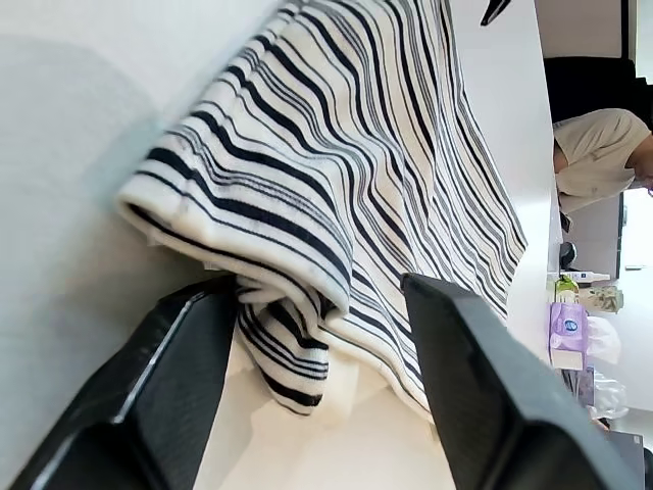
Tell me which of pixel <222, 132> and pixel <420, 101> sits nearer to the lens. pixel <222, 132>
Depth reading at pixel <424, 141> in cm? around 17 cm
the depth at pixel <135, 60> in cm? around 8 cm
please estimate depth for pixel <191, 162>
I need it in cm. around 7 cm
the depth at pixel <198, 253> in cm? around 7 cm
